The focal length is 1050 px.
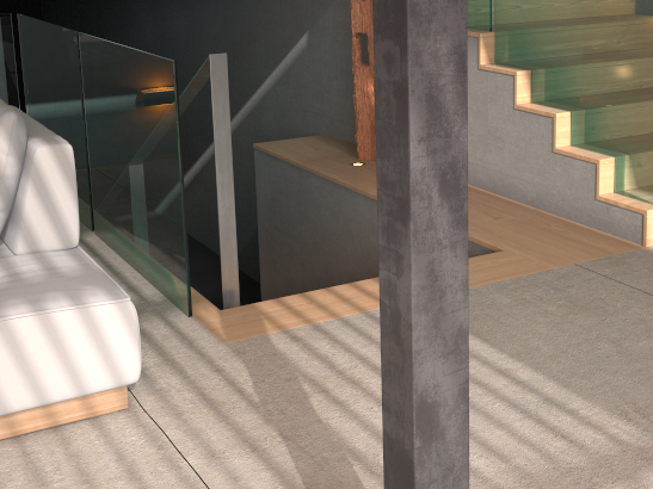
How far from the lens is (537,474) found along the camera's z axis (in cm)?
286

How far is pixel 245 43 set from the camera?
8.45 meters

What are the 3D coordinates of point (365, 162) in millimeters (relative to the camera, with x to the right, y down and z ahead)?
(245, -507, 6507)

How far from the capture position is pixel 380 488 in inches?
111

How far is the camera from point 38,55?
227 inches

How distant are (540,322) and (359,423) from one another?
1.01m

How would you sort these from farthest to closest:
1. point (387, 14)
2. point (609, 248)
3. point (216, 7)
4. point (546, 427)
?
point (216, 7) > point (609, 248) > point (546, 427) > point (387, 14)

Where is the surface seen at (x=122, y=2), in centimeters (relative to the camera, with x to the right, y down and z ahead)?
(-219, -260, 1131)

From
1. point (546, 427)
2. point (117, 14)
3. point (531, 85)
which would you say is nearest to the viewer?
point (546, 427)

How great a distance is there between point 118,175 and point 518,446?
238 centimetres

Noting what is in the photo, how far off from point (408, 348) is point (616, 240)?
10.1ft

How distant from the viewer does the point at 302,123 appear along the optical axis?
7728 mm

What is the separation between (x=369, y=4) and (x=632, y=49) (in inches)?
80.3

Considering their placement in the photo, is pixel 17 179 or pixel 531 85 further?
pixel 531 85

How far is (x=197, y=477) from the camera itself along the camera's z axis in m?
2.94

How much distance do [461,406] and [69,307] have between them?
4.91 feet

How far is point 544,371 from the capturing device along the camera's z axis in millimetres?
3472

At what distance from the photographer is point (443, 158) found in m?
1.86

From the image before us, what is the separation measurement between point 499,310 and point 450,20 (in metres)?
2.35

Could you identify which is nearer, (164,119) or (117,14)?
(164,119)

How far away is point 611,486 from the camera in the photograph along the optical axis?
9.12ft

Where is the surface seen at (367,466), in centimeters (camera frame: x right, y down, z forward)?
(11, 60, 294)

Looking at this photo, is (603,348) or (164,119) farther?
(164,119)
